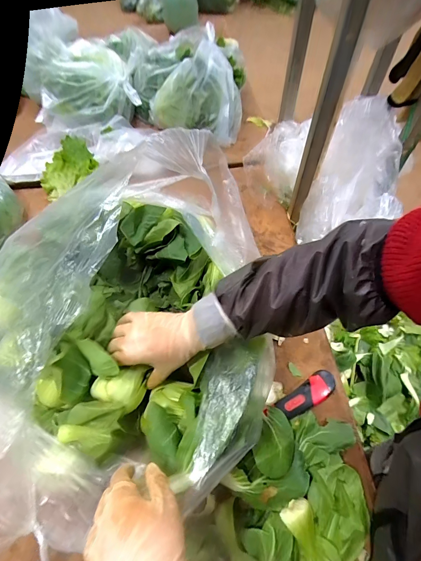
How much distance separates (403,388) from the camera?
0.977 meters

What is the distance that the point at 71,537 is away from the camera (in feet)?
1.062

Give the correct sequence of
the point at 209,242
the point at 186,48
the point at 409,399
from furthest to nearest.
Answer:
the point at 409,399 → the point at 186,48 → the point at 209,242

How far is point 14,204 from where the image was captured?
68.5 centimetres

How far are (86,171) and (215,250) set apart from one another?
0.471m

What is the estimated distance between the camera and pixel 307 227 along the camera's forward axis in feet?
2.173

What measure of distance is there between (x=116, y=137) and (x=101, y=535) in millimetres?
850

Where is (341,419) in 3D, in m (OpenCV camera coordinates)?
(0.209, 0.221, 0.481)

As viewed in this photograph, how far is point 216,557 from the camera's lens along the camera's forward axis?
0.392 meters

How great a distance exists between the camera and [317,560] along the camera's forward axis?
14.96 inches

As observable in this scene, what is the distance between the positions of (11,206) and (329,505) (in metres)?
0.810

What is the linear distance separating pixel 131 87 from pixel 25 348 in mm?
816

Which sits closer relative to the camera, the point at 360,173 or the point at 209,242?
the point at 209,242

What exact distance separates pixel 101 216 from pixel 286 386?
39.1cm

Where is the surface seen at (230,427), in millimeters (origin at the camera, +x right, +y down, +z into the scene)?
(24, 176, 360)

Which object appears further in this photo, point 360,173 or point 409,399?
point 409,399

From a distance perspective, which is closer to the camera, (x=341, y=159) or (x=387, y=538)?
(x=387, y=538)

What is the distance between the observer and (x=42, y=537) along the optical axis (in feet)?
1.046

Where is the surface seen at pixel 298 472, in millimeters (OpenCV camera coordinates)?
(122, 266, 419)

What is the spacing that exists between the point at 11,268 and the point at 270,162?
57.7cm

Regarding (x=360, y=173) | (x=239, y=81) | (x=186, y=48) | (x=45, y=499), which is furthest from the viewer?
(x=239, y=81)

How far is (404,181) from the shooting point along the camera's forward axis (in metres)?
0.603

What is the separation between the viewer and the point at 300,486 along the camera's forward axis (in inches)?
16.09
